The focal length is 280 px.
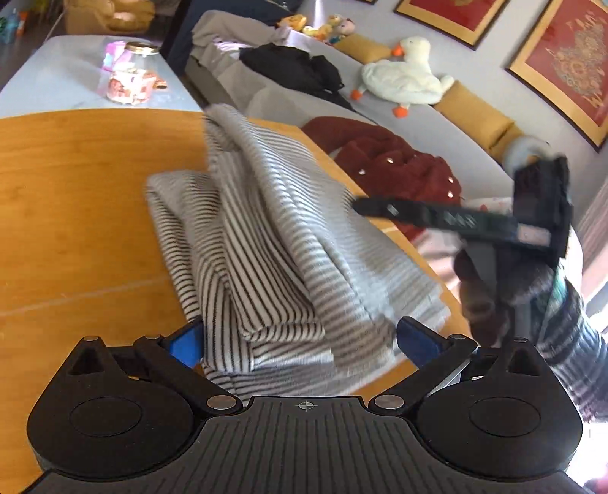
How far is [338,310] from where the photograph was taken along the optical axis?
131 mm

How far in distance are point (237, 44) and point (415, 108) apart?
1241 millimetres

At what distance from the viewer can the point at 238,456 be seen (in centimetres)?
4.5

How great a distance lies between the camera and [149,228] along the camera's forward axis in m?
0.186

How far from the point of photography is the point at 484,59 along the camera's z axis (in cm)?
111.2

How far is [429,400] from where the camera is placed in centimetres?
5.9

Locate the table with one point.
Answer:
(76,213)

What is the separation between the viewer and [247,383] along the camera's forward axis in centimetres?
12.9

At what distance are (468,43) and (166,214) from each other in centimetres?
187.9

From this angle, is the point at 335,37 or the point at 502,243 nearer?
the point at 502,243

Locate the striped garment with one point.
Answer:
[266, 236]

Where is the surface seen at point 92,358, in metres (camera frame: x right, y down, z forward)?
(-0.073, 0.037, 0.073)

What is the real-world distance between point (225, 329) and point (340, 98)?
1.532 metres

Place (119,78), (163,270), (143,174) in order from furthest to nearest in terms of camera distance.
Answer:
(119,78), (143,174), (163,270)

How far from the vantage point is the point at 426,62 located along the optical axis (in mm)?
1334

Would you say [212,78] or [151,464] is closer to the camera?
[151,464]

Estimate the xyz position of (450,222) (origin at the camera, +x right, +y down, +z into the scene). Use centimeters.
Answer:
(10.3, -2.0, 18.1)

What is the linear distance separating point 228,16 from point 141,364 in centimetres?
244.4

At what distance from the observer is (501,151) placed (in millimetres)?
1109
